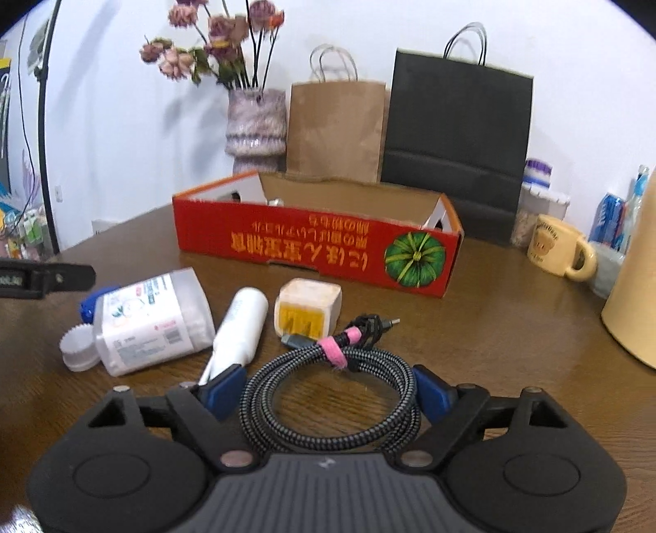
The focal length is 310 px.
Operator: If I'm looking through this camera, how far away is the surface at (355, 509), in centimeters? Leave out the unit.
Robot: 3.9
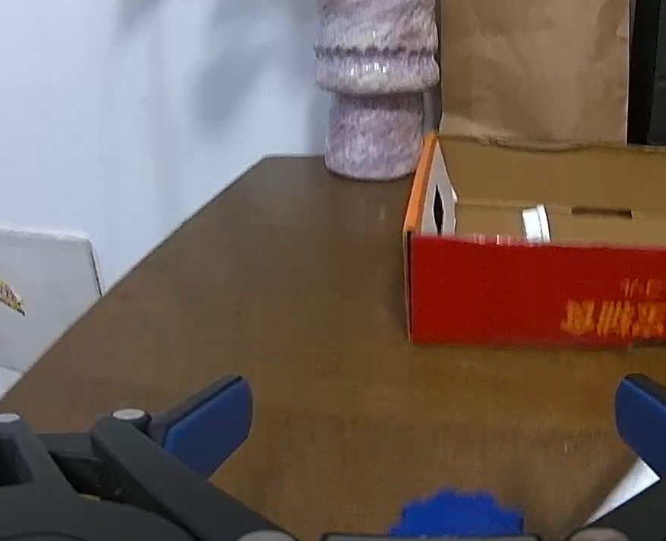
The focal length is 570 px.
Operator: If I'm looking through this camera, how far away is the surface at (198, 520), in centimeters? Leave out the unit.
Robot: 6.9
